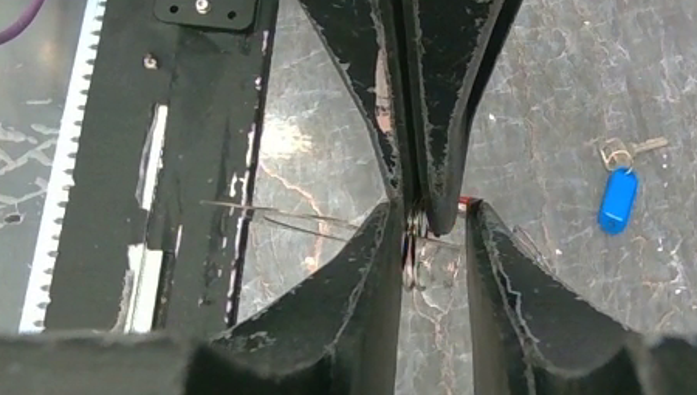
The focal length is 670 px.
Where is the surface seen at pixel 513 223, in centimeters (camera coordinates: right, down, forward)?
(11.5, 1.8, 45.9)

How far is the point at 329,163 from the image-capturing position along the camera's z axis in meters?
0.469

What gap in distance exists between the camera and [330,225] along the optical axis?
0.463 meters

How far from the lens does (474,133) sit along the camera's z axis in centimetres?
46.9

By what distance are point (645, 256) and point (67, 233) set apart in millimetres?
389

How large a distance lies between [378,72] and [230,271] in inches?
13.71

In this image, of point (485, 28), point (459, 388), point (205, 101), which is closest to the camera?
point (485, 28)

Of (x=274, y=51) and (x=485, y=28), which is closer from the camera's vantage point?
(x=485, y=28)

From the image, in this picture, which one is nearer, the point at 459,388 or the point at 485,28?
the point at 485,28

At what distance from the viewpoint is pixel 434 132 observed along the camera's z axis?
13.8cm

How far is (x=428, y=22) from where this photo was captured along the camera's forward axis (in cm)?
11.5

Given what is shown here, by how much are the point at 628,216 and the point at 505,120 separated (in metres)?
0.109

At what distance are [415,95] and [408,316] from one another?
13.22 inches

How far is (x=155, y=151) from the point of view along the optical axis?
1.541ft

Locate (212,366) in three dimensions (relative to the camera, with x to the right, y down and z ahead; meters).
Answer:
(-0.007, 0.009, 0.039)

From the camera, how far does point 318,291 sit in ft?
0.311

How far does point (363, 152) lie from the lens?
47.0cm

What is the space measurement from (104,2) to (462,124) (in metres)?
0.417

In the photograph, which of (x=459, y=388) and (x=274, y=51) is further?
(x=274, y=51)

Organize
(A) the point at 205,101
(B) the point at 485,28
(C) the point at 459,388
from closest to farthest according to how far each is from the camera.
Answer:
(B) the point at 485,28 → (C) the point at 459,388 → (A) the point at 205,101

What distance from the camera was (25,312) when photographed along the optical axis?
45.8cm

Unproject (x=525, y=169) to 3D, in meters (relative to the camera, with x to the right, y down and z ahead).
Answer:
(0.126, -0.020, 0.464)

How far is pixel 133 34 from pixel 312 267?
0.204 meters
